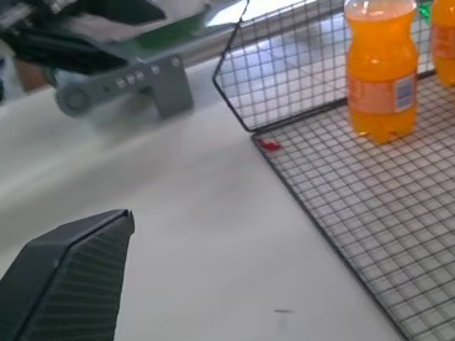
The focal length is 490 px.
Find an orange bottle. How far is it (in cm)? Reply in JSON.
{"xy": [380, 9], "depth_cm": 38.5}
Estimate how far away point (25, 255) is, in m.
0.073
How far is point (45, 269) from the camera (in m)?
0.069
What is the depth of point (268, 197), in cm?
41.5
